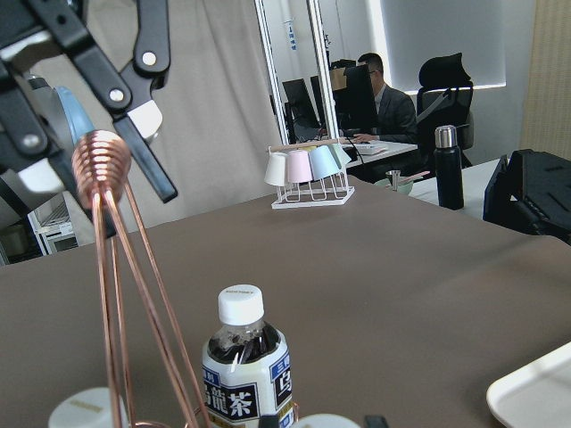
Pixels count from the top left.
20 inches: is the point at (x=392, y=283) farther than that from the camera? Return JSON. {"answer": true}
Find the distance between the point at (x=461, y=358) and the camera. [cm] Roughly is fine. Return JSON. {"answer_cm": 48}
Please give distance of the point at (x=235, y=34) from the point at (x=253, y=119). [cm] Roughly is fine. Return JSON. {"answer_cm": 38}
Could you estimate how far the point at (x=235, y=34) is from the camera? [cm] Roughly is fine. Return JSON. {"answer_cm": 184}
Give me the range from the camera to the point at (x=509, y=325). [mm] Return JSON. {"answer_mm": 522}
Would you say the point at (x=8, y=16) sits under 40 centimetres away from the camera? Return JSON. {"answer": true}
